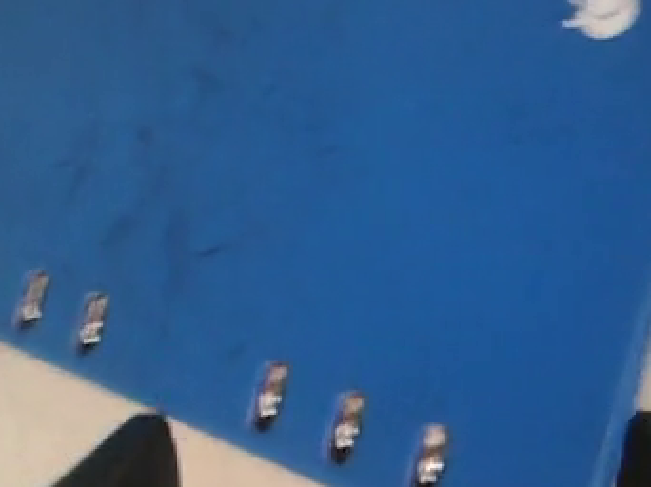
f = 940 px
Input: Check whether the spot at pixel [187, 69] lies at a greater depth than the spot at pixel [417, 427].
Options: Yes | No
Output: Yes
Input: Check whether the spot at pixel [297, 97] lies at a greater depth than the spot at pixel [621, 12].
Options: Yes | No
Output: Yes
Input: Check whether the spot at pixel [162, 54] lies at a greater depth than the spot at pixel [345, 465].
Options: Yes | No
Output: Yes
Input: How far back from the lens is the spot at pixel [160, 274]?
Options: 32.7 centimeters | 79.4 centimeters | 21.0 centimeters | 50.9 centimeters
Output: 21.0 centimeters
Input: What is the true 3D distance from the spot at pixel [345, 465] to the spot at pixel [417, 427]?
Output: 1.8 centimeters.
